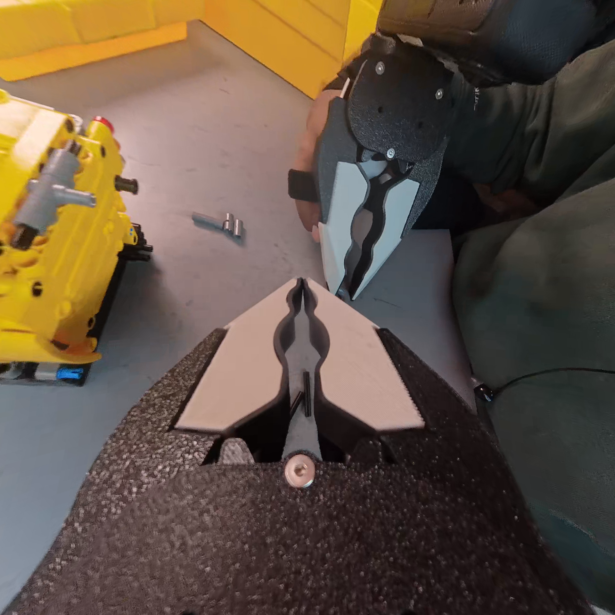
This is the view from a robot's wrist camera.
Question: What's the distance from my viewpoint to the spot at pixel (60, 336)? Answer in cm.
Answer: 10.9 cm

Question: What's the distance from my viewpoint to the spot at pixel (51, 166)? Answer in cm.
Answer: 8.6 cm

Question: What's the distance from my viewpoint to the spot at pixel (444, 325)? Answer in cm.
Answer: 25.9 cm

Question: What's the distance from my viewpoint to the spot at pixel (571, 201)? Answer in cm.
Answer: 21.9 cm

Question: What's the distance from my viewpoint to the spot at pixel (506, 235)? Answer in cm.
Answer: 28.0 cm

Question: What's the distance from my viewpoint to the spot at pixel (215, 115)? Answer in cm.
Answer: 26.6 cm

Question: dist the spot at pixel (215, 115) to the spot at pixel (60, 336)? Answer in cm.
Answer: 26.3 cm

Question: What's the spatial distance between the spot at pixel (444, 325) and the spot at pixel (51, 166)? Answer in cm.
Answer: 28.9 cm

